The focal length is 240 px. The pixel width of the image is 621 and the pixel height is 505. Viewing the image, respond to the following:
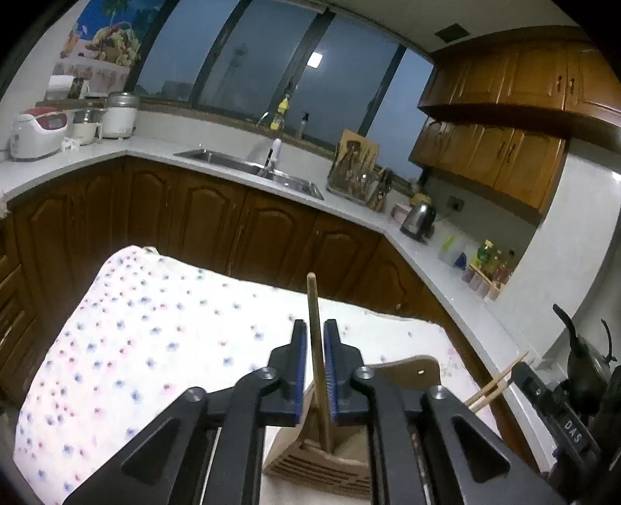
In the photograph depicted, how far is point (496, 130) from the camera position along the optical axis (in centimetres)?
81.2

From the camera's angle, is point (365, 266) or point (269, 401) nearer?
point (269, 401)

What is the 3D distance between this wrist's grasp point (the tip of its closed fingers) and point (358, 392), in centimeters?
6.0

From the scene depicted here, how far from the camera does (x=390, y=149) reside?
5.440 ft

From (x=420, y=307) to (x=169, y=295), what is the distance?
79.4 centimetres

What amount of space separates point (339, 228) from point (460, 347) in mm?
783

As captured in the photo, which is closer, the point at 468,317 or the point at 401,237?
the point at 468,317

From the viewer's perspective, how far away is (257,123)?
4.344 feet

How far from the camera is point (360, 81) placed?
1.391m

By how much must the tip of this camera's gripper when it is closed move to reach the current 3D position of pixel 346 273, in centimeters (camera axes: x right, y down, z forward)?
(17.2, 0.6, 117.1)

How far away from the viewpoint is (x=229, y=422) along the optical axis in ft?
0.176

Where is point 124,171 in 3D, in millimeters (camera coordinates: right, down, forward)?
(-937, -468, 831)

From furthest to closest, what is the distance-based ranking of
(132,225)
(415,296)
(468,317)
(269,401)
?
(132,225) → (415,296) → (468,317) → (269,401)

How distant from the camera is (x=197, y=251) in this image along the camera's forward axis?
1.108 meters

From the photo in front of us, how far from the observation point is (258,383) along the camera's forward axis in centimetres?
7.2

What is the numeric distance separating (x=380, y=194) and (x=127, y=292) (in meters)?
1.506

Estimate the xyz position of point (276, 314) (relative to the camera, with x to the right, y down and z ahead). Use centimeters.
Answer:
(-6.0, 7.6, 36.8)

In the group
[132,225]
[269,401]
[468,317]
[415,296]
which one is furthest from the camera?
[132,225]

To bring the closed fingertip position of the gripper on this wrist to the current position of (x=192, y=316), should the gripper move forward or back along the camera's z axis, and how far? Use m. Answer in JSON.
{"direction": "forward", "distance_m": 0.164}

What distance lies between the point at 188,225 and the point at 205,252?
165 millimetres

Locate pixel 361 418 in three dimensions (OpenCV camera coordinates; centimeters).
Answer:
(1.5, 4.9, 6.6)

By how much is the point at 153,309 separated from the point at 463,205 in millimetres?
1706

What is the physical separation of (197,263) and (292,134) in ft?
3.550

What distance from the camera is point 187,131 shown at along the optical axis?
1.247 m

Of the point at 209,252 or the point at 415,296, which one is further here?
the point at 209,252

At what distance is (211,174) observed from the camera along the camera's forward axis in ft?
3.065

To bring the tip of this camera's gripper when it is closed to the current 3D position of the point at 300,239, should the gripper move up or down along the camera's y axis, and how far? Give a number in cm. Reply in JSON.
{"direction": "up", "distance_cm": 16.3}
